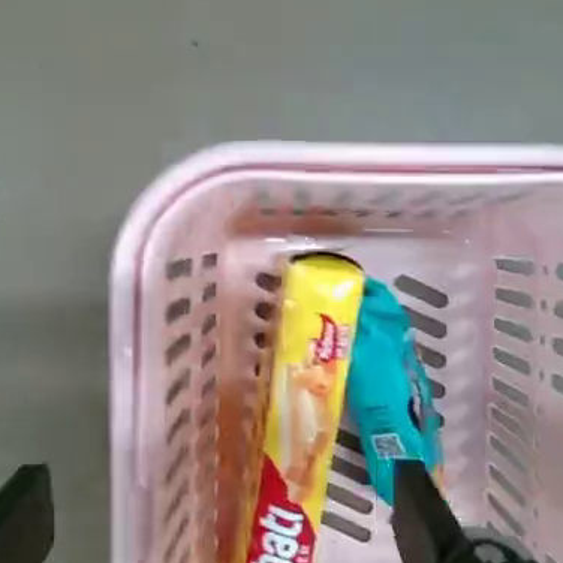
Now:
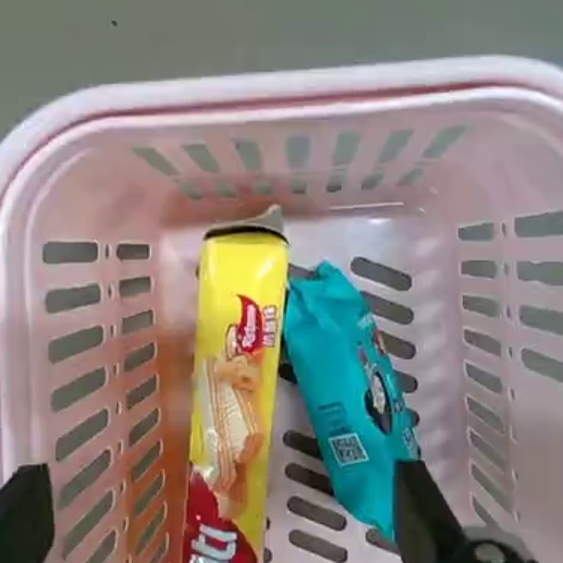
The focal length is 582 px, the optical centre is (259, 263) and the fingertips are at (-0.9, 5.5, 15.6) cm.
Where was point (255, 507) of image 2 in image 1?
[318, 492]
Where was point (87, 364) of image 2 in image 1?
[183, 366]
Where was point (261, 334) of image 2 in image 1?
[336, 348]
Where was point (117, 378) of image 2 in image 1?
[197, 378]
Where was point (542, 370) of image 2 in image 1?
out of view
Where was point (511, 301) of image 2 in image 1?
[545, 332]
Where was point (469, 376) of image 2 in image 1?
[495, 389]
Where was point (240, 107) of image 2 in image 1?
[352, 170]
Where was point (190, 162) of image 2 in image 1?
[287, 198]
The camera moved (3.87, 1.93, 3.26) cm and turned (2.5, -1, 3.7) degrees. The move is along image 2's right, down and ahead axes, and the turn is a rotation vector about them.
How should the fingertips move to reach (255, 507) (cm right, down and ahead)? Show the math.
Match in image 1: (318, 492)
Lens distortion: small
Corrected for the turn = (318, 492) rotated by (-2.5, 1, -3.7) degrees = (345, 518)
Disparity in x = 345 - 255 = 90 px
Pixels from centre = 345 - 259 = 86 px
Depth = (focal length * move right - pixels from centre * move ahead) / disparity = (582 * 3.87 - 86 * 3.26) / 90 = (2252.34 - 280.36) / 90 = 1971.98 / 90 = 21.9 cm
Right of the camera = (x - centre x) * depth / focal length = (255 - 259) * 21.9 / 582 = -0.2 cm
Down from the camera = (y - centre y) * depth / focal length = (507 - 263) * 21.9 / 582 = 9.2 cm
Offset = (right, down, depth) - fingertips = (-0.2, 9.2, 21.9) - (-0.9, 5.5, 15.6) = (0.7, 3.7, 6.3) cm
Between the fingers? no
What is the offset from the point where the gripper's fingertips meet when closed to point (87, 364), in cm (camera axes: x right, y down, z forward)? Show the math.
Match in image 1: (183, 366)
Lens distortion: small
Corrected for the turn = (183, 366) rotated by (-2.5, 1, -3.7) degrees = (200, 397)
Disparity in x = 200 - 87 = 113 px
Pixels from centre = 200 - 259 = -59 px
Depth = (focal length * move right - pixels from centre * move ahead) / disparity = (582 * 3.87 - (-59) * 3.26) / 113 = (2252.34 - (-192.34)) / 113 = 2444.68 / 113 = 21.6 cm
Right of the camera = (x - centre x) * depth / focal length = (87 - 259) * 21.6 / 582 = -6.4 cm
Down from the camera = (y - centre y) * depth / focal length = (364 - 263) * 21.6 / 582 = 3.7 cm
Offset = (right, down, depth) - fingertips = (-6.4, 3.7, 21.6) - (-0.9, 5.5, 15.6) = (-5.5, -1.8, 6.0) cm
Between the fingers? no
